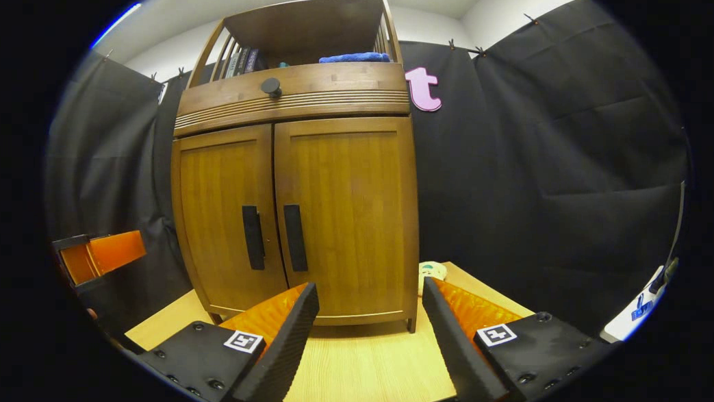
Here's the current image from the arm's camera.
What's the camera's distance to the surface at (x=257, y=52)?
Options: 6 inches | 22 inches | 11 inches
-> 22 inches
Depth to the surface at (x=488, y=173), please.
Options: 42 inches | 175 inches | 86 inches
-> 42 inches
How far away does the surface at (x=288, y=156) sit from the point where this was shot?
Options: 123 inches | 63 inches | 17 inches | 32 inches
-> 17 inches
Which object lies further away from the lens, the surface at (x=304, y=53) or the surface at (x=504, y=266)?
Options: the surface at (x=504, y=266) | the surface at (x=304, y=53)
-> the surface at (x=504, y=266)
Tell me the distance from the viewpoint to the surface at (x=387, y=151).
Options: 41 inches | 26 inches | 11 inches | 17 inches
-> 17 inches
